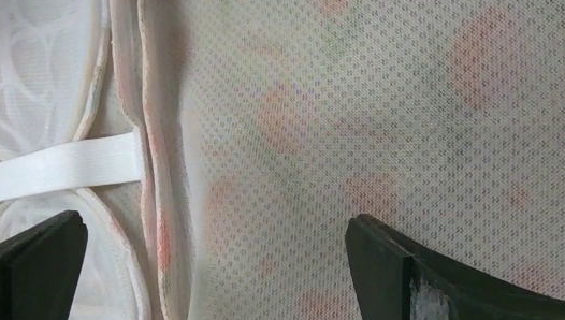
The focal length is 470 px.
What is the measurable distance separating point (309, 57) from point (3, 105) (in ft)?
0.641

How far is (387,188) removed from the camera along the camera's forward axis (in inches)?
6.32

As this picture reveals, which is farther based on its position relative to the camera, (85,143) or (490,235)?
(85,143)

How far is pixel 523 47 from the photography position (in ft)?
0.470

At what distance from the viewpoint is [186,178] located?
199mm

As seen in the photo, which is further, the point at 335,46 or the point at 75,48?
the point at 75,48

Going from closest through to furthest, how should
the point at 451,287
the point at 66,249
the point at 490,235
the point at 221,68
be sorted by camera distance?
the point at 451,287 → the point at 66,249 → the point at 490,235 → the point at 221,68

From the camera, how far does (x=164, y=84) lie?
20.8 centimetres

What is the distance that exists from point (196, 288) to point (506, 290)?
11.4 centimetres

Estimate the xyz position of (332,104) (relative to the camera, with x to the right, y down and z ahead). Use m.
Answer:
(0.017, -0.020, 0.170)

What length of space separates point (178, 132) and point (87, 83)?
0.050 metres

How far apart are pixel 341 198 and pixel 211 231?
49 mm

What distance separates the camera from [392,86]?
160mm

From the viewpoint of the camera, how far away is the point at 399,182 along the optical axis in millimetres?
159

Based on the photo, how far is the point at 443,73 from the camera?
0.502 ft

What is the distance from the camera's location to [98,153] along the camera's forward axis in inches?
8.39

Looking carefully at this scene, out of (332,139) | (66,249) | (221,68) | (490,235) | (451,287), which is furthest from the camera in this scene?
(221,68)

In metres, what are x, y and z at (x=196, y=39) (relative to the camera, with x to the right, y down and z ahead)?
(-0.038, -0.053, 0.202)

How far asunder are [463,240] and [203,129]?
10.6 cm

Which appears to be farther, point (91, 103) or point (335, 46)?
point (91, 103)

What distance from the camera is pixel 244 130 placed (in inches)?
7.28

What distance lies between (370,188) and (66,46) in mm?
184

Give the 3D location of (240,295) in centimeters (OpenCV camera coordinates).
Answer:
(-1.5, 4.8, 16.3)
